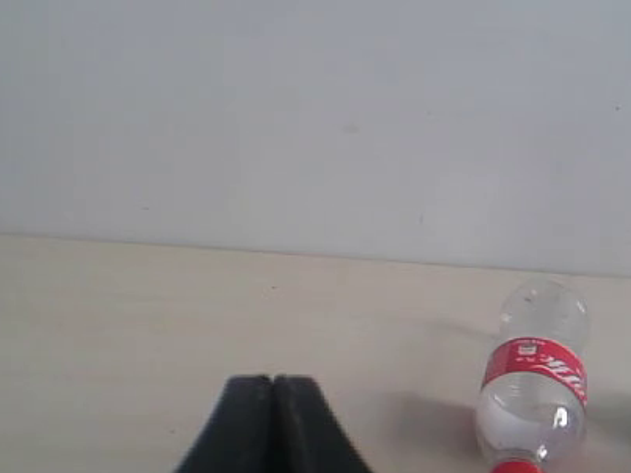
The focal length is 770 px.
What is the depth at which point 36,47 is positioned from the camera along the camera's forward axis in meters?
0.612

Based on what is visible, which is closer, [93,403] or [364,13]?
[93,403]

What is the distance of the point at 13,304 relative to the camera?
22.46 inches

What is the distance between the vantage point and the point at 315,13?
0.625 m

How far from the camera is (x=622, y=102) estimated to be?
27.28 inches

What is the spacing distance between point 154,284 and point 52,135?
0.513 feet

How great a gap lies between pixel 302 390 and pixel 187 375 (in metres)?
0.421

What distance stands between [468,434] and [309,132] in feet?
0.966

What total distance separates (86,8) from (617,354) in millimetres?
500

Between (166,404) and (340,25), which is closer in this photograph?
(166,404)

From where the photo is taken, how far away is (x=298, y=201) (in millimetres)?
701

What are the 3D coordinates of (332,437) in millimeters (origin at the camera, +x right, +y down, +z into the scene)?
(2, 25, 96)

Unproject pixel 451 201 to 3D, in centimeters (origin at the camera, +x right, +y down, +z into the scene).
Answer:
(12.5, -3.3, 71.9)

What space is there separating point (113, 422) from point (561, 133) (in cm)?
46.2

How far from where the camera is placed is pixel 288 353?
0.559 meters

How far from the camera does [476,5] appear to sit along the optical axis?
0.638 m

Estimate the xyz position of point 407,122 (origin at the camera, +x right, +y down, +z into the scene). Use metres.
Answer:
(0.080, -0.099, 0.678)

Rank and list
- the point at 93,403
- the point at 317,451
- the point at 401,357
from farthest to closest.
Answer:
the point at 401,357 > the point at 93,403 > the point at 317,451

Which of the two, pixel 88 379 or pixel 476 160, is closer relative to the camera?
pixel 88 379

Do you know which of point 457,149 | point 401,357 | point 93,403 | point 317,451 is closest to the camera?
point 317,451

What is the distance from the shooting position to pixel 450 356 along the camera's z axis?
58.8cm

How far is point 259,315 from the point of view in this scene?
60.3 centimetres

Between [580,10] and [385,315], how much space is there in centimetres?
29.8
